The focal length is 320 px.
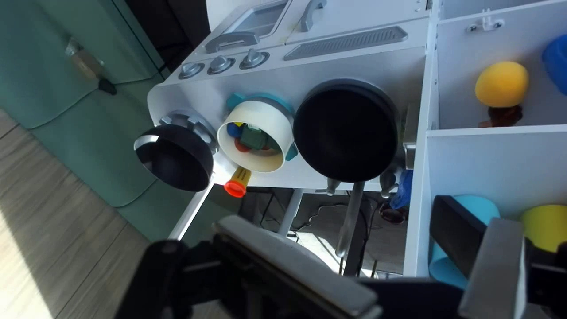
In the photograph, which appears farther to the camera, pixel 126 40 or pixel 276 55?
pixel 126 40

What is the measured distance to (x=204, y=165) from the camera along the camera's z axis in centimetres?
63.1

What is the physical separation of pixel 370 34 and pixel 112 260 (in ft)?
8.40

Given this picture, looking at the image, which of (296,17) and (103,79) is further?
(103,79)

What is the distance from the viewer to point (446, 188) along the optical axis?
0.36m

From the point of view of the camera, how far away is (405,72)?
1.467 feet

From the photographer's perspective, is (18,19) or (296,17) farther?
(18,19)

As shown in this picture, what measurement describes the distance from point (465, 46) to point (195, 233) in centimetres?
262.8

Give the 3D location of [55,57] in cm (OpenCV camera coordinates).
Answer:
(-137.1, -62.2, 194.1)

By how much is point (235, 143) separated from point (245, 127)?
0.159 feet

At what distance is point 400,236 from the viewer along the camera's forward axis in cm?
285.6

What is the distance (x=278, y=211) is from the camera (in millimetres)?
3200

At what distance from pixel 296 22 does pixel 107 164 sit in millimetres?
2034

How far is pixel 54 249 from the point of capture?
2.09 meters

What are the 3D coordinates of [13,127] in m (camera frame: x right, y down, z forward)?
(-1.617, -0.201, 1.935)

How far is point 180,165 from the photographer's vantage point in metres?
0.73

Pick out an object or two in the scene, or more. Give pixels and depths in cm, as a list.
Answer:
- stove (392, 64): 44.6 cm
- tap (410, 131): 39.3 cm

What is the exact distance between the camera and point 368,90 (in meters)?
0.46
